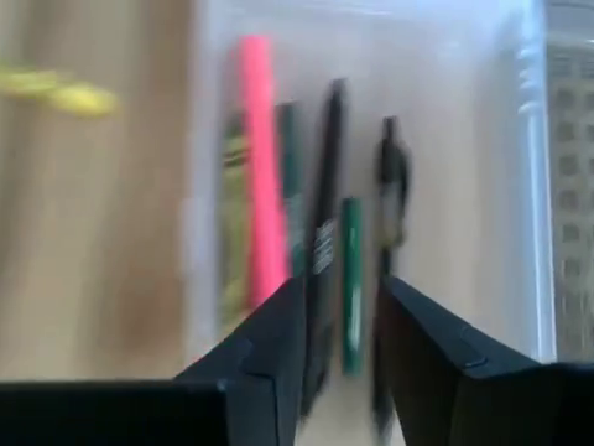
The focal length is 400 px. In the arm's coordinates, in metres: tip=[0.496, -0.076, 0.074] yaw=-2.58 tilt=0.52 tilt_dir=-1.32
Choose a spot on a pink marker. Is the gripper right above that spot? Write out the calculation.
Pink marker: at (270, 273)
Going straight down, the gripper lands at: (300, 287)
Gap right in the image ≈ -0.014 m
Gap up in the image ≈ 0.006 m
Image right, in the arm's axes = (cos(yaw), sin(yaw)) = (cos(-2.58), sin(-2.58)) = (-0.846, -0.533)
Image up, in the arm's axes = (-sin(yaw), cos(yaw)) = (0.533, -0.846)
Move = gap right × image right + gap up × image up = -0.014 × (-0.846, -0.533) + 0.006 × (0.533, -0.846) = (0.015, 0.002) m
New position = tip + move = (0.496, -0.076) + (0.015, 0.002) = (0.511, -0.074) m
Length of the move = √(0.015² + 0.002²) = 0.015 m
Lined up (within 0.02 m)? 0.015 < 0.02, so yes
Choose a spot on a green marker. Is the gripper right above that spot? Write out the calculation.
Green marker: at (352, 209)
Going straight down, the gripper lands at: (300, 287)
Gap right in the image ≈ 0.020 m
Gap up in the image ≈ 0.032 m
Image right, in the arm's axes = (cos(yaw), sin(yaw)) = (cos(-2.58), sin(-2.58)) = (-0.846, -0.533)
Image up, in the arm's axes = (-sin(yaw), cos(yaw)) = (0.533, -0.846)
Move = gap right × image right + gap up × image up = 0.020 × (-0.846, -0.533) + 0.032 × (0.533, -0.846) = (0.000, -0.038) m
New position = tip + move = (0.496, -0.076) + (0.000, -0.038) = (0.496, -0.114) m
Length of the move = √(0.000² + (-0.038)²) = 0.038 m
Lined up (within 0.02 m)? 0.038 ≥ 0.02, so no
